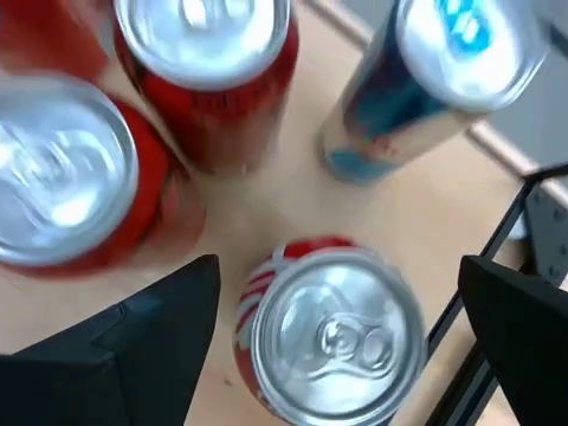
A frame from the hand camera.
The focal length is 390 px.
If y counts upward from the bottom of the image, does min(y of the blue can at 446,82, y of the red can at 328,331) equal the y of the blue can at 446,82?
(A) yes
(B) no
(B)
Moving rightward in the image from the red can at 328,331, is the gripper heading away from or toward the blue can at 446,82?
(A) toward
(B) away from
(A)
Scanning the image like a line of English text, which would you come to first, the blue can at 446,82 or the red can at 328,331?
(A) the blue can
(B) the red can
(B)
